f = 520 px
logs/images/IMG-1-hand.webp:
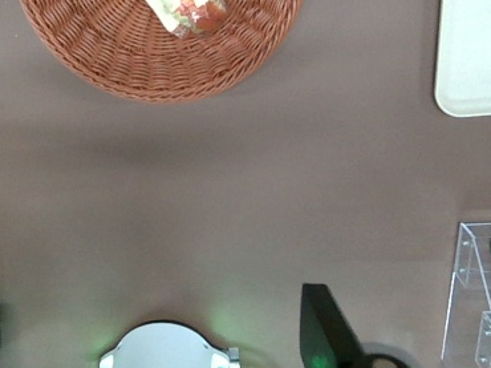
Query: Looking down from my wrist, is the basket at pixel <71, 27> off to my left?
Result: Yes
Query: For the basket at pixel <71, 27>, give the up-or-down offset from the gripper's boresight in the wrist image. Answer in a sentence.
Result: The basket at pixel <71, 27> is 9.2 centimeters up.
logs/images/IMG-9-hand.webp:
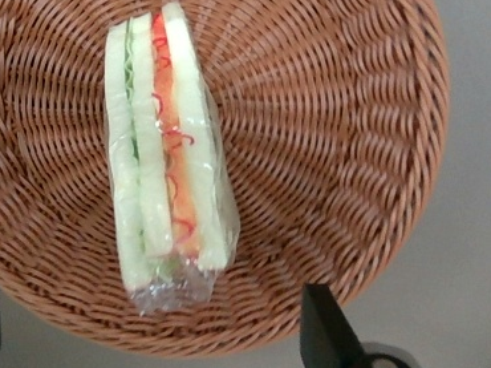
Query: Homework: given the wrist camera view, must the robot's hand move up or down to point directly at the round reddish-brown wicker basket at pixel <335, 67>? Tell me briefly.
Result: Up, in the camera frame.
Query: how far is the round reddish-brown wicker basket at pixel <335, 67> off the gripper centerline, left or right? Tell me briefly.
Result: 9.8 centimeters right, more or less.
